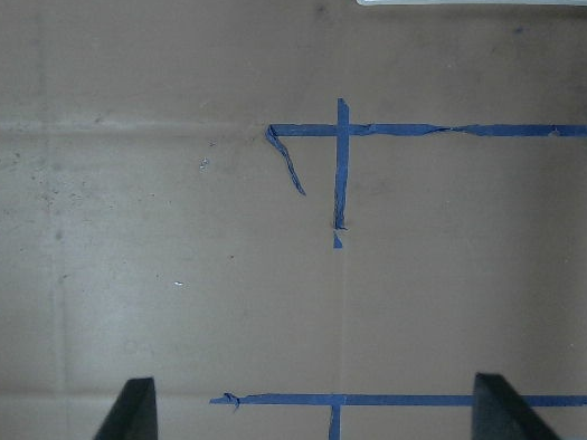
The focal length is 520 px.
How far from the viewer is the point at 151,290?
45.7 cm

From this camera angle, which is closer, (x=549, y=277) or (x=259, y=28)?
(x=259, y=28)

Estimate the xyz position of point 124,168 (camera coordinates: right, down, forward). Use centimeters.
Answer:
(-14.5, -4.5, 44.0)

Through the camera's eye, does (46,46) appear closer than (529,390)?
Yes

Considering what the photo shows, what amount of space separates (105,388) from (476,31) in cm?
44.7

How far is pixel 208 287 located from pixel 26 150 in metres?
0.196

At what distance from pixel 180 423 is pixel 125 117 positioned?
0.279 meters

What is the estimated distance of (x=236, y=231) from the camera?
0.451 m

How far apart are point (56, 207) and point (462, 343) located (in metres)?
0.376

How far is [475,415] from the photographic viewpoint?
0.149 metres

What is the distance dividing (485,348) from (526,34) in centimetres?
27.3

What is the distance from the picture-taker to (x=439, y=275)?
1.516 feet

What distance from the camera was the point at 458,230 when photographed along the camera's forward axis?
0.457 metres

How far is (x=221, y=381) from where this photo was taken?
18.55 inches

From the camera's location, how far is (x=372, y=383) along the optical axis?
18.71 inches

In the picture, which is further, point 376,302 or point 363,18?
point 376,302

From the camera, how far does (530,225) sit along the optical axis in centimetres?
45.8

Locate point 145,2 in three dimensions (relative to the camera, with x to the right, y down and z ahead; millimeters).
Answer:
(-122, -180, 419)

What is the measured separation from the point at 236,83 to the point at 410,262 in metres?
0.216

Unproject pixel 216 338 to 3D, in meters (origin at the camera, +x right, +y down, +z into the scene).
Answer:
(-0.069, 0.106, 0.465)

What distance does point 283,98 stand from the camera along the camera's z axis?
435mm
